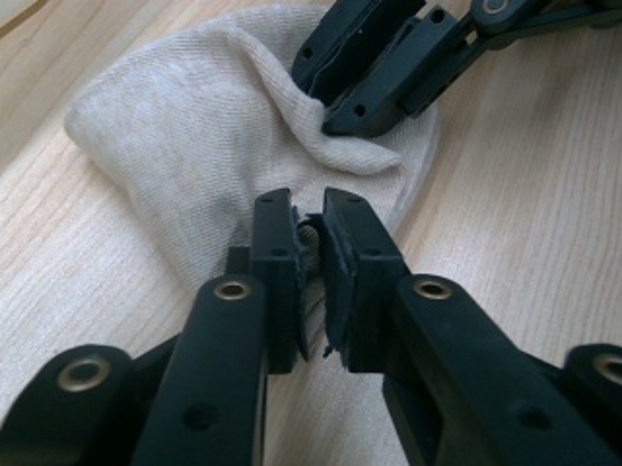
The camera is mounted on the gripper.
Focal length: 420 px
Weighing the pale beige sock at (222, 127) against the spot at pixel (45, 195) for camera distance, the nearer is the pale beige sock at (222, 127).
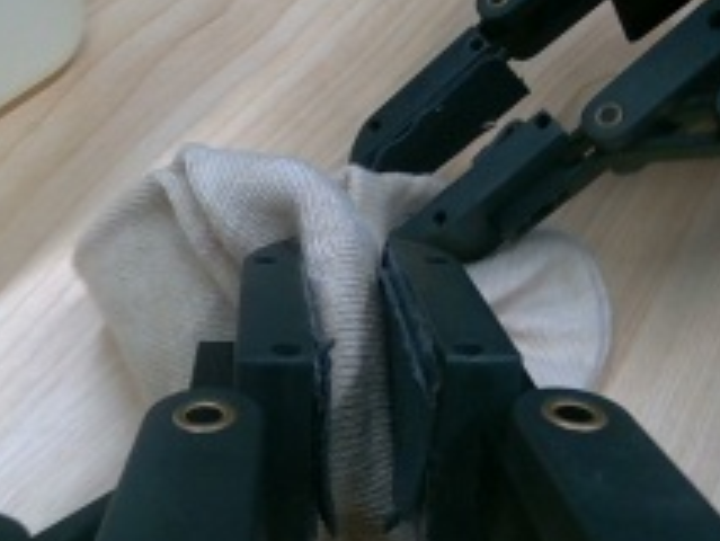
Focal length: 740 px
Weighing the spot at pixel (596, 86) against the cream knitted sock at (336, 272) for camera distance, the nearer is the cream knitted sock at (336, 272).
